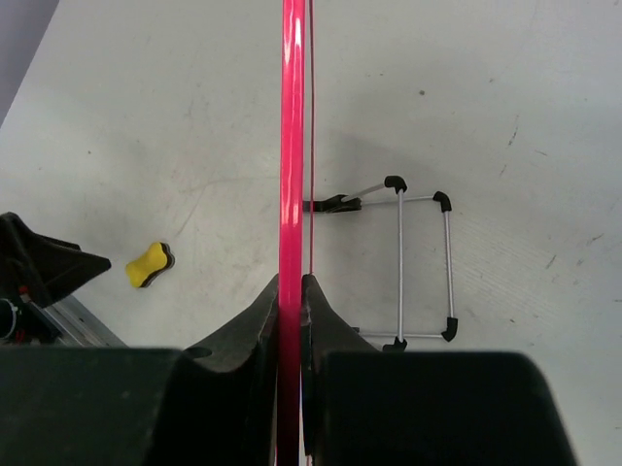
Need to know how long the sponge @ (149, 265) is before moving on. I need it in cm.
7.4 centimetres

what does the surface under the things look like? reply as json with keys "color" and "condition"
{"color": "pale grey-white", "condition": "scuffed and marked"}

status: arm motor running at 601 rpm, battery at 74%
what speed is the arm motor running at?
the arm motor is running at 601 rpm.

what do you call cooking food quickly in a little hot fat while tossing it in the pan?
sautéing

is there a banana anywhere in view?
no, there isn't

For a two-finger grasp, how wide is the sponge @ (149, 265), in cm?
3.8 centimetres

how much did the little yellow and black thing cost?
can't tell from the photo

